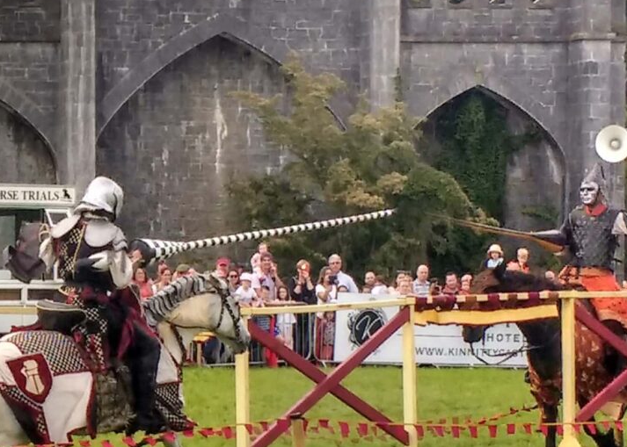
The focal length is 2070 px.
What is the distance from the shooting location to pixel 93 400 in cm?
1276

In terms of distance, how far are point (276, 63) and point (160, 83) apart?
2269 mm

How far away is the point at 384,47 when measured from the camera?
39481 millimetres

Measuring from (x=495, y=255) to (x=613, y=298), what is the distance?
4.41ft

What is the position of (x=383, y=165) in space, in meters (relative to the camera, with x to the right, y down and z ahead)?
(1.28, -1.06, 37.73)

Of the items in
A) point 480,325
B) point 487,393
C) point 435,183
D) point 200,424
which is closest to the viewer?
point 480,325

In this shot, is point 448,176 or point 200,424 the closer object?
point 200,424

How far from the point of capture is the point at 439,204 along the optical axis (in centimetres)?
3751

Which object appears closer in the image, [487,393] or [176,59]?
[487,393]

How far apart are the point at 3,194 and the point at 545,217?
569 inches

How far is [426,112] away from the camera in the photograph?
40.2 m

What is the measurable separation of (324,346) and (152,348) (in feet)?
45.7

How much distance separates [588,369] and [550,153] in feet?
82.6

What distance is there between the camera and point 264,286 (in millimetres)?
28053

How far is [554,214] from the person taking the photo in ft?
135

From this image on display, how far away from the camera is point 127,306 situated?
12.9 metres

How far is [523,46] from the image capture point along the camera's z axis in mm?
40556

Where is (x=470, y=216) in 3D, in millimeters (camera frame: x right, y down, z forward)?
(2900, -131, 38535)

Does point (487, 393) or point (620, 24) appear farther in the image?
point (620, 24)

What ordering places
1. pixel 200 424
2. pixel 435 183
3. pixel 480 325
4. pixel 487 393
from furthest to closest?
pixel 435 183
pixel 487 393
pixel 200 424
pixel 480 325

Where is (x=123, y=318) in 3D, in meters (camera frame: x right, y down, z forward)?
(-1.18, 0.59, 12.89)

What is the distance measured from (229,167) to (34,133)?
385 centimetres

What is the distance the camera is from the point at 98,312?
1278 cm
